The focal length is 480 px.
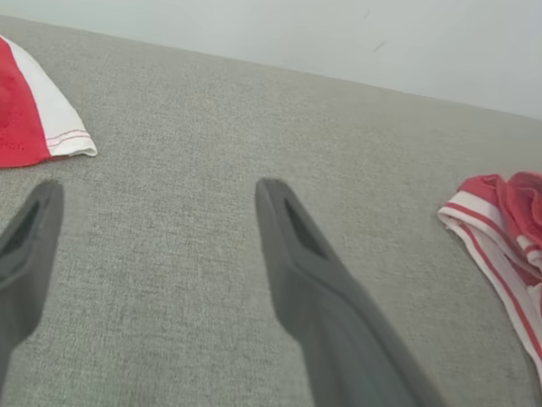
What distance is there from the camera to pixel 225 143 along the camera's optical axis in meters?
0.314

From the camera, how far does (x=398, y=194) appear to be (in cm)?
32.7

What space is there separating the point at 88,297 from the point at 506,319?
208mm

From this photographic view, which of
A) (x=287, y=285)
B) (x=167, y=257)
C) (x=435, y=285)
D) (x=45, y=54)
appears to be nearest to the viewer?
(x=287, y=285)

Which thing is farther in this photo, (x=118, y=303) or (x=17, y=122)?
(x=17, y=122)

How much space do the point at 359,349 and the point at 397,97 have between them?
1.447 ft

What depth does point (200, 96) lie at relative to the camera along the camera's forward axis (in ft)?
1.184

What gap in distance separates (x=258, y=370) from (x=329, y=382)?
138mm

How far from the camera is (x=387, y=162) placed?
35.5 cm

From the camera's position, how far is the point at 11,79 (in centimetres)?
24.2

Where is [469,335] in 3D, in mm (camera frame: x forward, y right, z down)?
(257, 92, 62)

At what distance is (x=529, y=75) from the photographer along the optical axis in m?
0.733

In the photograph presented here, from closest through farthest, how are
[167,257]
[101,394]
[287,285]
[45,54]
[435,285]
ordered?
[287,285], [101,394], [167,257], [435,285], [45,54]

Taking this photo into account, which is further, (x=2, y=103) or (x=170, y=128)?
(x=170, y=128)

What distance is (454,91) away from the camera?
72.8cm

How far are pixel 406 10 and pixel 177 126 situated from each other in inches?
17.71

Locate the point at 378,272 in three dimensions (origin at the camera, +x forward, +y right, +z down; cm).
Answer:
(26.6, 5.3, 3.5)

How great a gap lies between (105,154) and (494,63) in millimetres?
613

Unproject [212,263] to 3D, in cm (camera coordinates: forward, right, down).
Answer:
(23.4, -2.9, 2.9)

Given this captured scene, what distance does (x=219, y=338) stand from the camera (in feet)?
0.682

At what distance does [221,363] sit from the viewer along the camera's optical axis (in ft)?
0.658

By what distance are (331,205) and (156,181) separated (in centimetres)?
10.3
